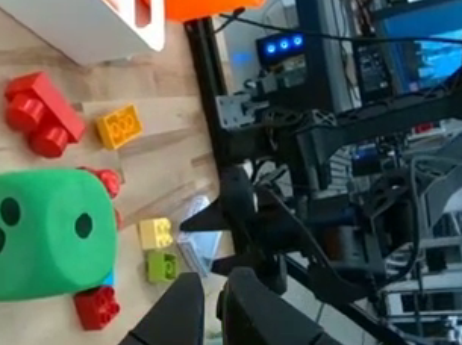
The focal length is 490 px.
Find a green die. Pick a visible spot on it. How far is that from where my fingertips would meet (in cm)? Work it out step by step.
Where the fingertips would meet: at (210, 290), depth ≈ 11.0 cm
Green die: at (34, 217), depth ≈ 28.6 cm
Forward = object depth - fingertip depth = 28.6 - 11.0 = 17.6 cm
Right of the fingertips ≈ -8.6 cm
Down from the fingertips ≈ -1.2 cm
Straight-line distance = sqrt(forward^2 + right^2 + down^2) = sqrt(17.6^2 + (-8.6)^2 + (-1.2)^2) = 19.6 cm
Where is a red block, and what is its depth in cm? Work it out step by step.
Position in the image: (41, 115)
Edge pixels: (12, 80), (65, 147)
Size in the image = sqrt((65 - 12)^2 + (147 - 80)^2) = 85 px
Real size ≈ 6.4 cm
Distance = focal length * real size / size in the image = 490 * 6.4 / 85 = 36.9 cm
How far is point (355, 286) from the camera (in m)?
0.495
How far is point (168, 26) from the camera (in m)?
0.691
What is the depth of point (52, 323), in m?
0.390
